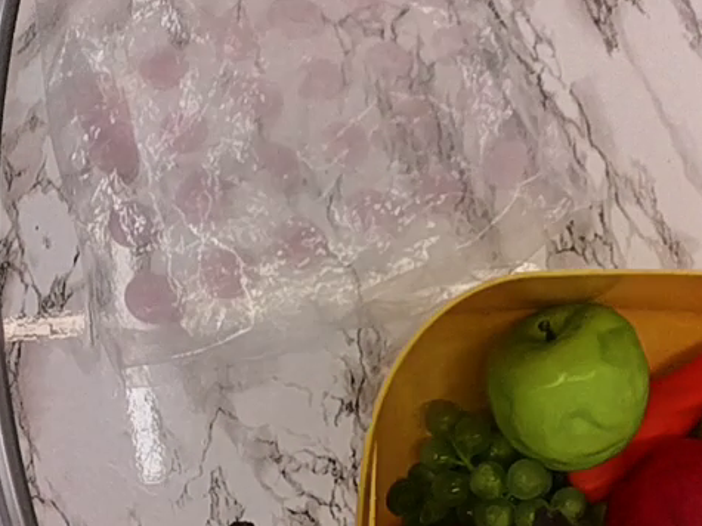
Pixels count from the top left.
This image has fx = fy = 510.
Of the two, the basket at column 396, row 426 and the green apple at column 569, row 381, the farther is the basket.
The bag at column 293, row 160 lies at roughly 261mm from the camera.
Measured in 3D, the distance from the basket at column 396, row 426 to the bag at column 293, row 160 is 146mm.
The 3D distance between the green apple at column 569, row 381 and the point at column 334, row 55 comes to 206mm.
Measured from the camera, the point at column 337, row 381 is 251mm away.
